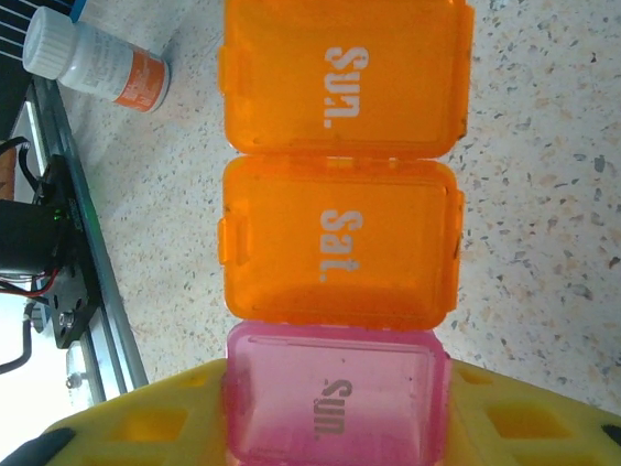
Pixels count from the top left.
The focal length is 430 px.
Operator: The bottle less wide than 8cm?
Robot: Yes
Operator: Depth comparison between the orange lid at pixel x=342, y=65 and the orange label: which is farther?
Robot: orange label
Operator: What's the distance to the bottle from the camera position? In centimetres, please. Digits only.
Robot: 27.6
Operator: In three-dimensional space, how far apart are the orange lid at pixel x=342, y=65 and the bottle at pixel x=90, y=62? In centimetres, please. Digits only.
Robot: 27.1
